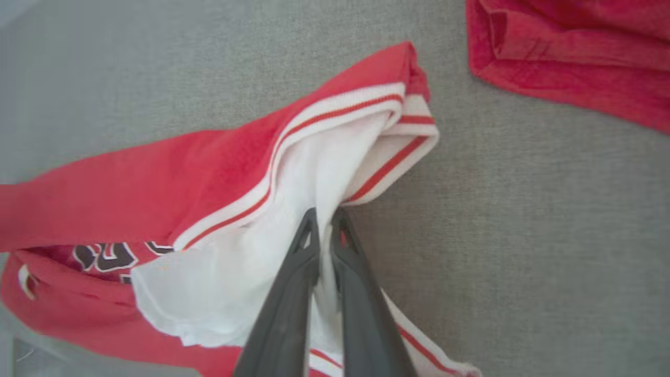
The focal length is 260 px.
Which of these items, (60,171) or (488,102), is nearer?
(488,102)

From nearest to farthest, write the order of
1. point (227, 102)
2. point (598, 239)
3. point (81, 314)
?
point (598, 239), point (227, 102), point (81, 314)

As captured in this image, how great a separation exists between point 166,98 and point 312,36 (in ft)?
0.35

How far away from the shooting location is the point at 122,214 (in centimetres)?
16.9

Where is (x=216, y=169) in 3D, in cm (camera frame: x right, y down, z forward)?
(-6.6, -1.0, 14.7)

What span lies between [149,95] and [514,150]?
0.742 ft

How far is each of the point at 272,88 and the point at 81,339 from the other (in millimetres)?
237

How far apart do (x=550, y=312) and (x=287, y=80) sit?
0.587ft

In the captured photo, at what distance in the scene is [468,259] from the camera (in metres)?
0.12

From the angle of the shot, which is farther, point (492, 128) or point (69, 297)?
point (69, 297)

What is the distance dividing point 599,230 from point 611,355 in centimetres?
5.9

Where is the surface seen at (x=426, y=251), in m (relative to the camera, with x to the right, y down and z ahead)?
(0.047, 0.032, 0.127)

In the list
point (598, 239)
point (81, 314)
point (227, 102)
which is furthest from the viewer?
point (81, 314)

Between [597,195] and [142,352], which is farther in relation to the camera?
[142,352]

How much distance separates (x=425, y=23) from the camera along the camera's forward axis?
13.3 cm

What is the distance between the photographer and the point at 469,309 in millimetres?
123

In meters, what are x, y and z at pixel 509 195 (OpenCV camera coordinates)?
(0.083, 0.004, 0.119)

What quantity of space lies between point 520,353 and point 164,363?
21.4 centimetres

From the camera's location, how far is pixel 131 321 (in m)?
0.17

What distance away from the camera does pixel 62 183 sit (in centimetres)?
18.2

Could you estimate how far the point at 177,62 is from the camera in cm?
17.2

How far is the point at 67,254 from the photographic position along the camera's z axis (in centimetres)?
18.4

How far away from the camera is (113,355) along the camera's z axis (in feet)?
0.59
